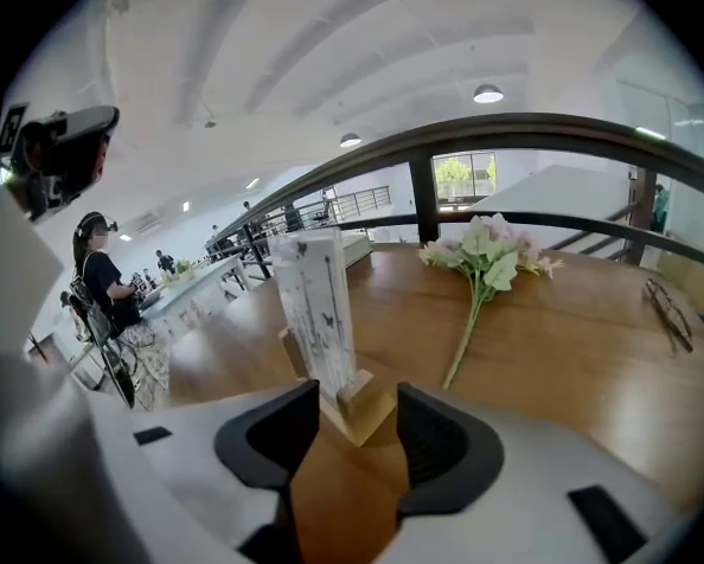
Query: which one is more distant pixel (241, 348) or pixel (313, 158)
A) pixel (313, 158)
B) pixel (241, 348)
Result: A)
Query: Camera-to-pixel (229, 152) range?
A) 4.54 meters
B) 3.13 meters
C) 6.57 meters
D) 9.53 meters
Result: B)
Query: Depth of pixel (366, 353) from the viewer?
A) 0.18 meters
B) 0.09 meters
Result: A)
